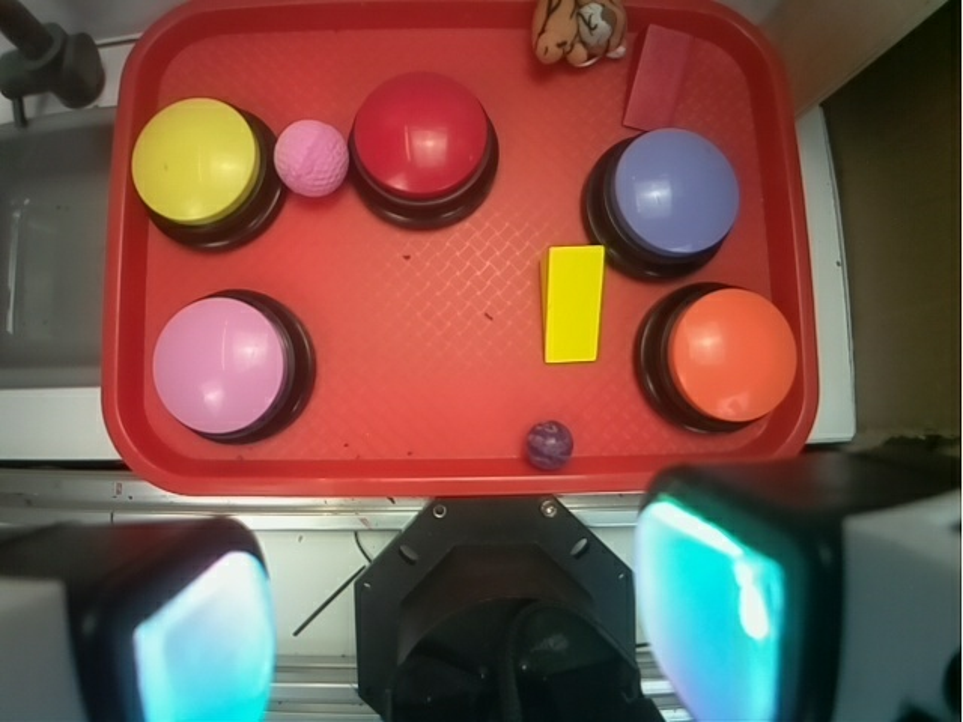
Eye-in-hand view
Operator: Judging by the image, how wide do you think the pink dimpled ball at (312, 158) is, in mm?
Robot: 39 mm
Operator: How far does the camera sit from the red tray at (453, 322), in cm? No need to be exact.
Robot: 29 cm
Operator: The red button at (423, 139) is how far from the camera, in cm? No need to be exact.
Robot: 26 cm
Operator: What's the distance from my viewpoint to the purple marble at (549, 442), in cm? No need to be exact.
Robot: 27 cm
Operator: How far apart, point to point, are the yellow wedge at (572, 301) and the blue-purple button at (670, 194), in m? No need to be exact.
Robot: 0.08 m
